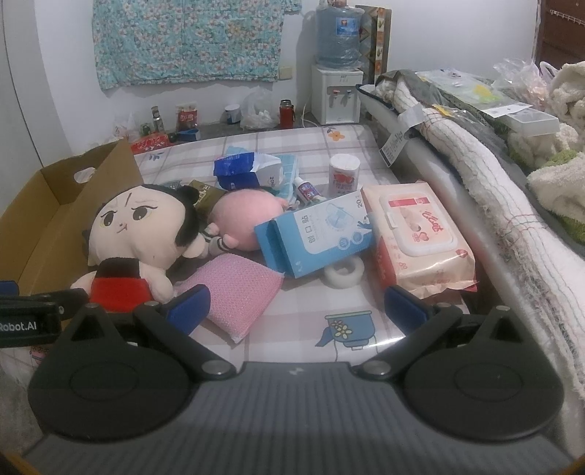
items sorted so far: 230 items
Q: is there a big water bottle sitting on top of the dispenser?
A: yes, there is
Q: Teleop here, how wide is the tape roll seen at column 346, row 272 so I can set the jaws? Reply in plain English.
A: Probably around 2.2 inches.
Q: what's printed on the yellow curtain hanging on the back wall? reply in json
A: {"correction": "the curtain isn't yellow, it's light blue-green", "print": "a small busy pattern"}
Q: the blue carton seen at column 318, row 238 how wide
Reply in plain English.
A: About 3.2 inches across.
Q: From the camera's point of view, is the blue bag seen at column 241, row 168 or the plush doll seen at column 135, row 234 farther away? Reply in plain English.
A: Probably the blue bag.
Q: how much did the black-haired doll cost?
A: can't tell from the photo
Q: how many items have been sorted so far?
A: 230 items have been sorted so far.
